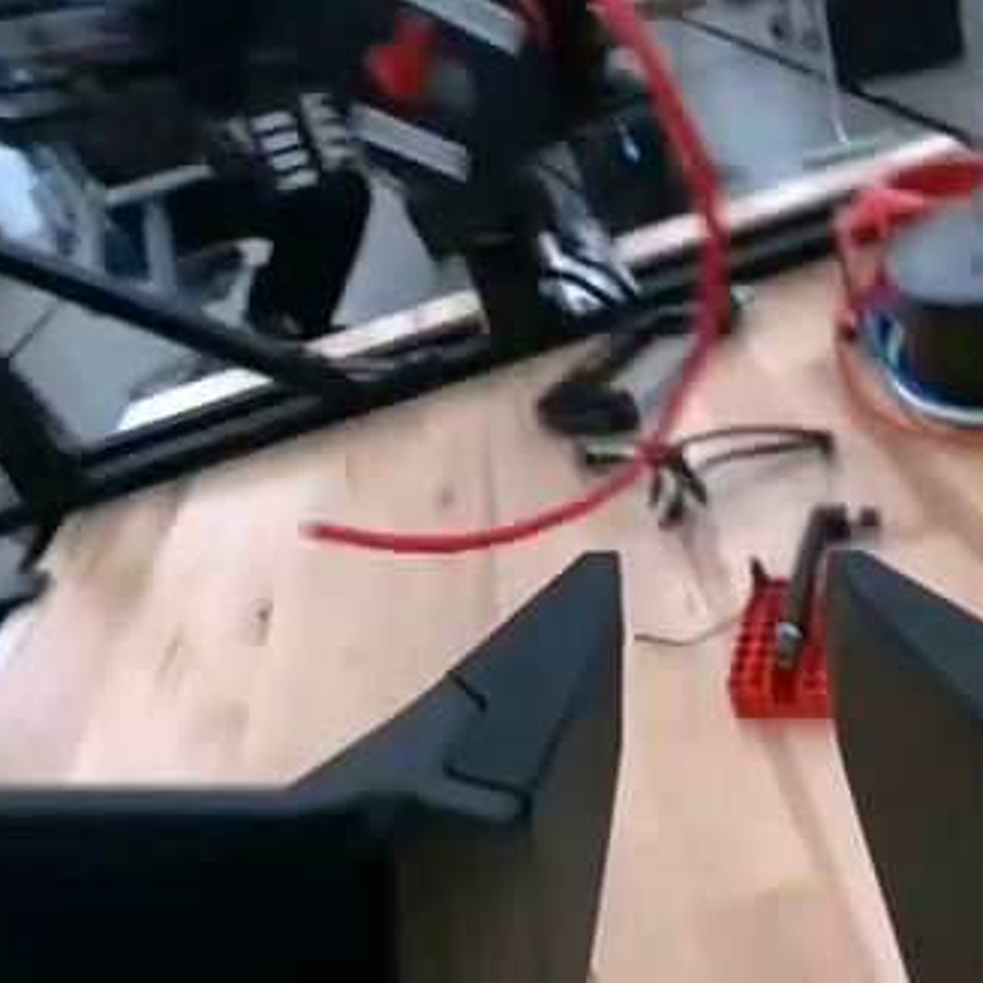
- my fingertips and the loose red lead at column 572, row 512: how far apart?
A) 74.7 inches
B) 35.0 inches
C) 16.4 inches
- C) 16.4 inches
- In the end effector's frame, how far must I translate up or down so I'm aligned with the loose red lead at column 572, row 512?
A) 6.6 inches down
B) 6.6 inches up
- A) 6.6 inches down
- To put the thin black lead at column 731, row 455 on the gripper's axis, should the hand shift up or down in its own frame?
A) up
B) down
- B) down
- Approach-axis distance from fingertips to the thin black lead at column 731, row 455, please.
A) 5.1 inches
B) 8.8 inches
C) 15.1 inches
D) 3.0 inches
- C) 15.1 inches
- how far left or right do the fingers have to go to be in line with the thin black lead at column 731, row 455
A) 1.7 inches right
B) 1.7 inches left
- A) 1.7 inches right
